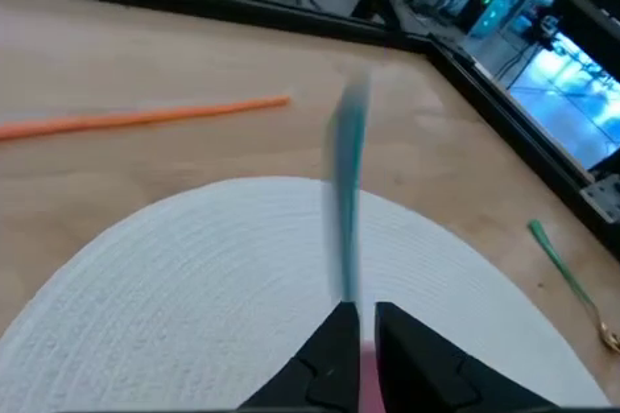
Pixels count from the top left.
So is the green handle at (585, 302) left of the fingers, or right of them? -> right
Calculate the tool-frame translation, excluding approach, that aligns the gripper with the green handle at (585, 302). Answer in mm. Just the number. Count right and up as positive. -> [223, -126]
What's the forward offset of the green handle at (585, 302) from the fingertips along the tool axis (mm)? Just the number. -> 244
